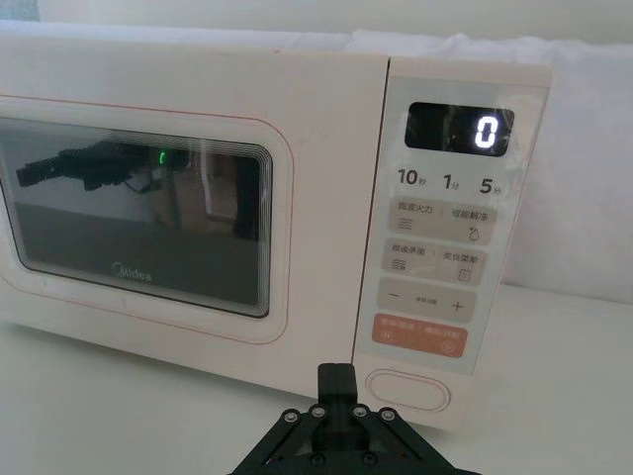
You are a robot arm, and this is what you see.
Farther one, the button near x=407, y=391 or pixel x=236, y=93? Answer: the button near x=407, y=391
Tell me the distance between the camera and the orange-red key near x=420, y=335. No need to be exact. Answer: about 250 mm
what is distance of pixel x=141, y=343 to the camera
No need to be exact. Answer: about 315 mm
